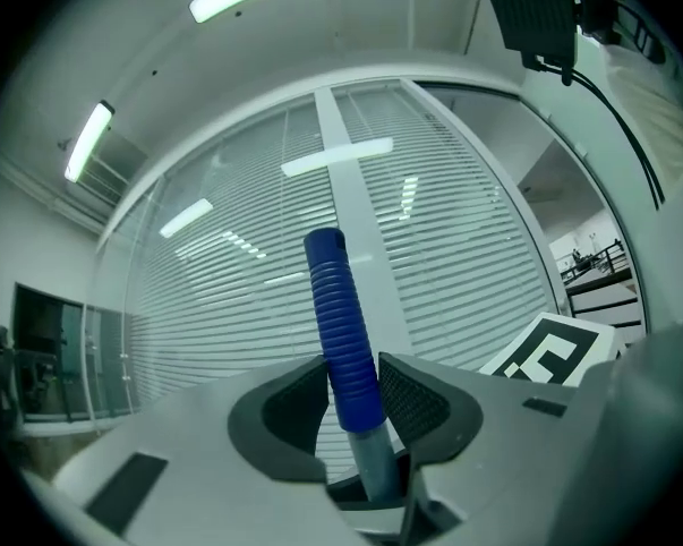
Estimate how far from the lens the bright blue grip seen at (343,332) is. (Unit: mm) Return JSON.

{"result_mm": 109}

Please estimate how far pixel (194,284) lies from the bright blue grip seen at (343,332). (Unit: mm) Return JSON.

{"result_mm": 608}

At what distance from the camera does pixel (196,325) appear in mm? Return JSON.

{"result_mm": 430}

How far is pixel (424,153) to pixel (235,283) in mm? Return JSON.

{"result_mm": 689}

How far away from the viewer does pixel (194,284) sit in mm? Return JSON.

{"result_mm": 474}

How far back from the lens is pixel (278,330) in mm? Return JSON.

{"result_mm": 378}

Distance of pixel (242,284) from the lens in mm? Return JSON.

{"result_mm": 431}

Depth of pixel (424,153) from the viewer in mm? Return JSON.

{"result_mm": 443}

